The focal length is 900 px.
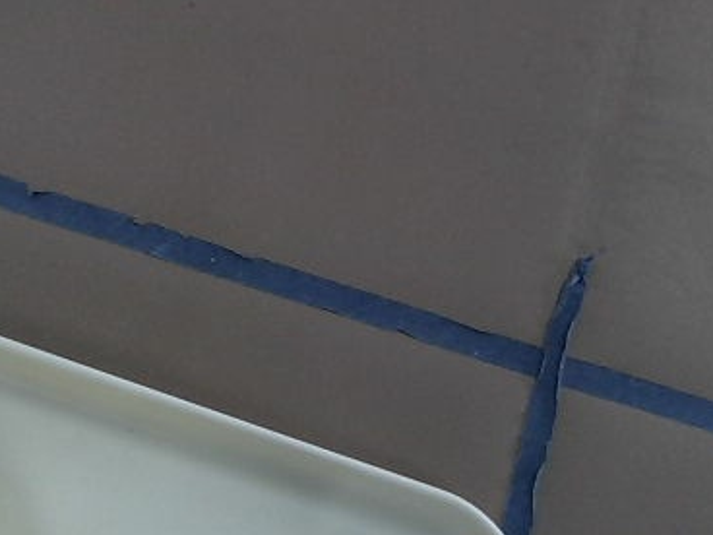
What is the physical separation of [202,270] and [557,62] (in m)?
0.142

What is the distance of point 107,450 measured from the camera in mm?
247

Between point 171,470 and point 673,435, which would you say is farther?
point 673,435

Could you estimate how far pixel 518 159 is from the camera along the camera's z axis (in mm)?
301

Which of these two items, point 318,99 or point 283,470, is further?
point 318,99

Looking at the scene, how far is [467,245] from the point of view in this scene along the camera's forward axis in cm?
28.8

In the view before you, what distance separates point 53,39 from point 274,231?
93mm

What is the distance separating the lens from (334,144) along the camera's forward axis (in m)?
0.293

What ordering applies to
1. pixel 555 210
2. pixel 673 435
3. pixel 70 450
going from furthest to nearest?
pixel 555 210 > pixel 673 435 > pixel 70 450

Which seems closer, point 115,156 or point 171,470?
point 171,470

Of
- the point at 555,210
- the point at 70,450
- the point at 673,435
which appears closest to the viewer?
the point at 70,450

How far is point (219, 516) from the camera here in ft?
0.804

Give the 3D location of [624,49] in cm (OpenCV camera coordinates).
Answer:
(9.4, -7.6, 32.2)

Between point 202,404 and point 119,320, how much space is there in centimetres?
3.5

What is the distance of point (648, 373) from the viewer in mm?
282

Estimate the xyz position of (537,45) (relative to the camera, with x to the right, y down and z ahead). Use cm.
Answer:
(6.2, -7.6, 31.7)

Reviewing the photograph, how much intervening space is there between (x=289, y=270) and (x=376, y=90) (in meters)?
0.070

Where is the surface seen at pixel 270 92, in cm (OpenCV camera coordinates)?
(-2.8, -5.6, 29.6)

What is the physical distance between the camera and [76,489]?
0.243 meters

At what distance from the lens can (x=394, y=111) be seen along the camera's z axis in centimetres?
30.0

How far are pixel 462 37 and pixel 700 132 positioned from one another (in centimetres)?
8.9

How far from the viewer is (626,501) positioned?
0.875 feet

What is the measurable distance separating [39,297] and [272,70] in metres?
0.104
